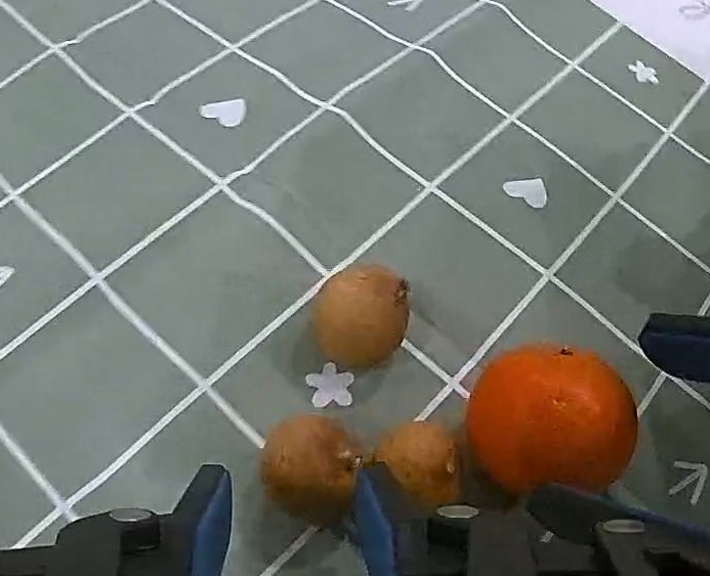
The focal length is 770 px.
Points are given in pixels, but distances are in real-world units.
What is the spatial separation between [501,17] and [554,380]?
0.19 m

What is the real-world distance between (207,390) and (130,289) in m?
0.04

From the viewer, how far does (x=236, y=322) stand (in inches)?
8.36

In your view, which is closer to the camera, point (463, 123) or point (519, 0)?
point (463, 123)

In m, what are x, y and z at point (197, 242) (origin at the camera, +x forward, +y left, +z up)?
(0.225, 0.047, 0.014)

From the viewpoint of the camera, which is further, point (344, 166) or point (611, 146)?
point (611, 146)

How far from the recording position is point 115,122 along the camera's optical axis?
0.25 meters

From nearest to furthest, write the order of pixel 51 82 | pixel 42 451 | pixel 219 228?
pixel 42 451 < pixel 219 228 < pixel 51 82

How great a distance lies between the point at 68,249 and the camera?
21.8 centimetres

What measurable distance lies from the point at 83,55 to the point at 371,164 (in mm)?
117

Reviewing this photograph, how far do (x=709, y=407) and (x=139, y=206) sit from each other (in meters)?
0.19

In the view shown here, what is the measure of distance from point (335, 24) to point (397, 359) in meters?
0.14

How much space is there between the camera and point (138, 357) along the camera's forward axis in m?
0.20

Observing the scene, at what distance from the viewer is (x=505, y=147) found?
10.28 inches

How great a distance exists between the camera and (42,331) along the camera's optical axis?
203mm

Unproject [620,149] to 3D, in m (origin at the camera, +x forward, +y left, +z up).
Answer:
(0.270, -0.099, 0.051)

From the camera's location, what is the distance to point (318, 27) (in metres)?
0.28

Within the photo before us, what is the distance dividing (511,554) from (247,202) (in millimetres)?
163

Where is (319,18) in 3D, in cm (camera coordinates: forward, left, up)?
(28.7, 1.3, 10.6)

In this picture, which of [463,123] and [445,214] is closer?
[445,214]

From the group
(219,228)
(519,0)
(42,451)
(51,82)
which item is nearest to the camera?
(42,451)

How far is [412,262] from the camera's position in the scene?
230 millimetres

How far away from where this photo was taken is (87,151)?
239mm
